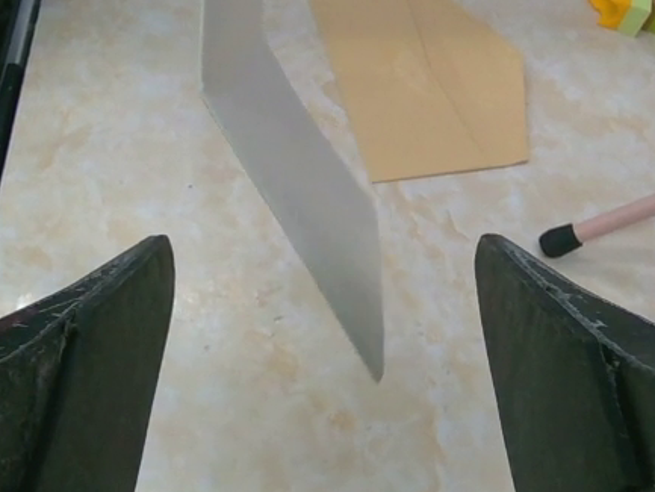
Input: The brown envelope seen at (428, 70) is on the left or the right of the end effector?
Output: right
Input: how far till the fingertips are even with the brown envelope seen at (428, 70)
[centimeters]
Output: 34.0cm
